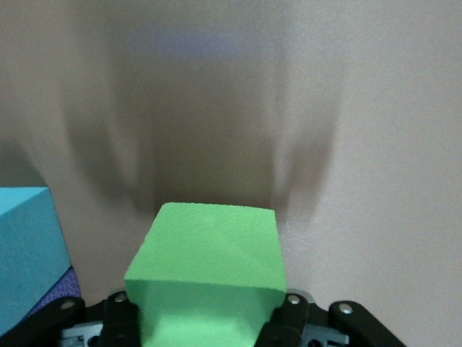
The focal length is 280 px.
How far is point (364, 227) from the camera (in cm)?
16.2
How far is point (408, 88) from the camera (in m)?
0.134
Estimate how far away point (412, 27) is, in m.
0.125
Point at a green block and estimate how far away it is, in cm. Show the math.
Position in the image: (206, 276)
Edge pixels: (125, 275), (284, 275)
Apparent span = 284 - 125 = 159 px
True span: about 5.9 cm
Depth = focal length * true span / apparent span = 280 * 5.9 / 159 = 10.4 cm
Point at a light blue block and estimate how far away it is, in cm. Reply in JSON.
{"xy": [34, 256], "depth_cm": 15.8}
